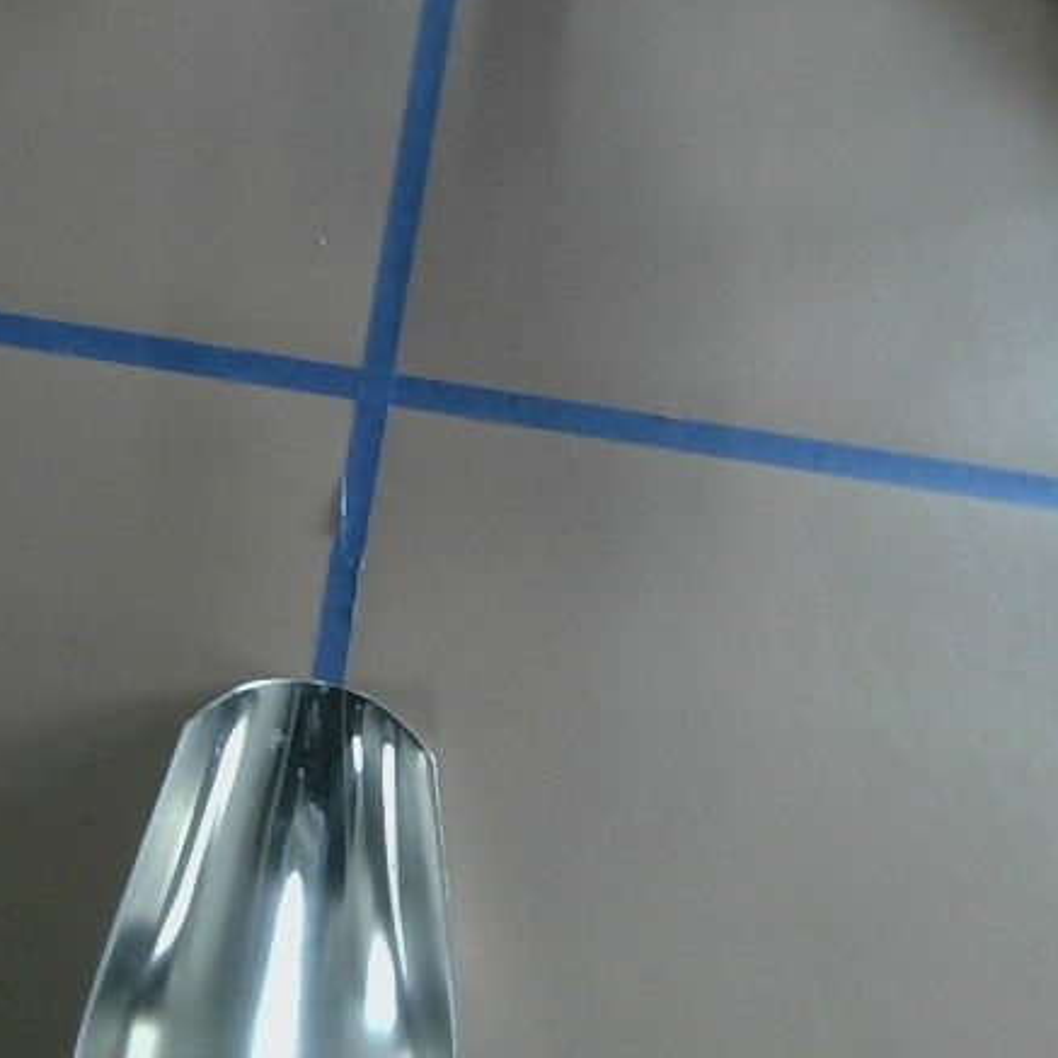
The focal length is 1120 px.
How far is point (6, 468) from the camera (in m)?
0.330
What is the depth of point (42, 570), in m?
0.328
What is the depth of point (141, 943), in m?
0.295
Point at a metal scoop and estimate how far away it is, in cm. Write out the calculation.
Position in the image: (226, 938)
Endpoints: (134, 869), (444, 869)
Size in pixels = 444 − 134 = 310 px
True size ≈ 8.6 cm
Distance = focal length × true size / size in pixels = 1120 × 8.6 / 310 = 31.1 cm
